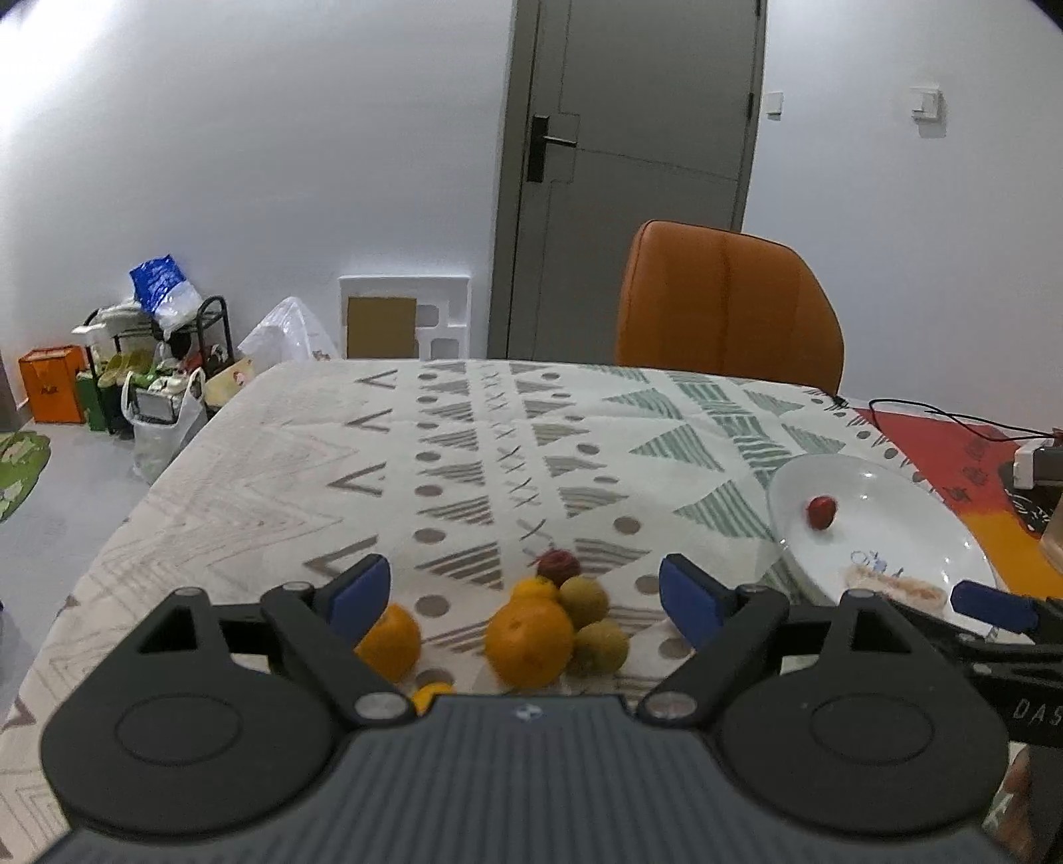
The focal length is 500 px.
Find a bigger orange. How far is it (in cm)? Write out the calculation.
Location: (529, 634)
Edge pixels: (484, 643), (573, 643)
Size in pixels = 573 - 484 = 89 px
Real size ≈ 4.1 cm
Depth = focal length · real size / size in pixels = 500 · 4.1 / 89 = 23.0 cm
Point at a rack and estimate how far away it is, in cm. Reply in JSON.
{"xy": [208, 316], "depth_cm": 149.7}
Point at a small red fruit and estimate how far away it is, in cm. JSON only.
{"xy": [821, 508], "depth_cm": 32.1}
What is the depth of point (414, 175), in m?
1.45
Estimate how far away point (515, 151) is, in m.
1.44
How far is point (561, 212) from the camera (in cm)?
156.4
